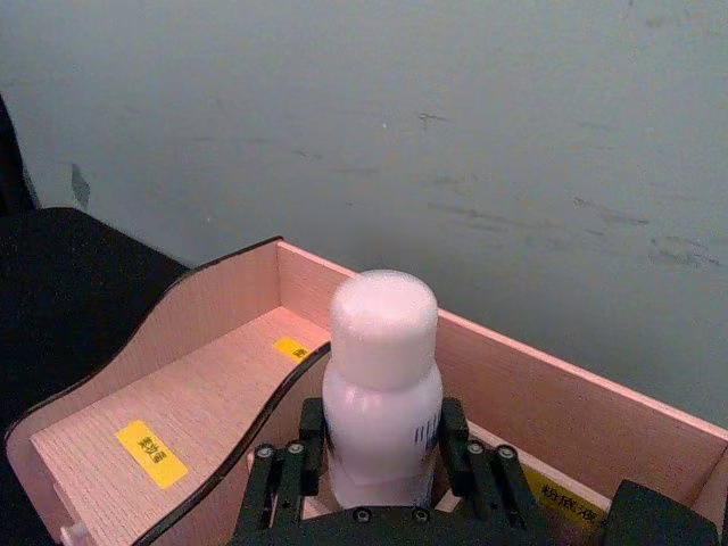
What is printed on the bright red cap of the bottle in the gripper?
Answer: The bottle's cap is white, not red, and no printing can be seen on it.
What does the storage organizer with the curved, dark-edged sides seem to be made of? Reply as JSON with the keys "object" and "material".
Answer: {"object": "storage organizer", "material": "wood or wood-like board"}
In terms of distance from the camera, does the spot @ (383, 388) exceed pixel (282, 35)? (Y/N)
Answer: N.
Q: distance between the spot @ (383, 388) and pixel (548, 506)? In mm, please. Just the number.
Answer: 93
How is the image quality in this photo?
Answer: Grainy and slightly soft
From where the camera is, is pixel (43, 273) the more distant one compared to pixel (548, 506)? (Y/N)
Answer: Y.
